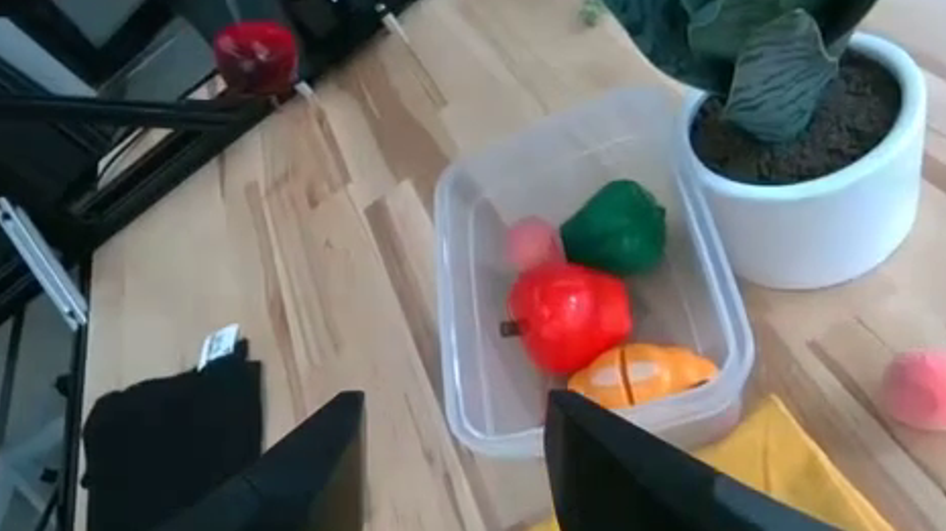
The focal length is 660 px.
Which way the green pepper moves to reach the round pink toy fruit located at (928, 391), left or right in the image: right.
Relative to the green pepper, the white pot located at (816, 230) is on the right in the image.
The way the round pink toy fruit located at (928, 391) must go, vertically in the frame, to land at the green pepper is up.
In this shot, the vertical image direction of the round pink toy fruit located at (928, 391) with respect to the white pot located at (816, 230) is down.
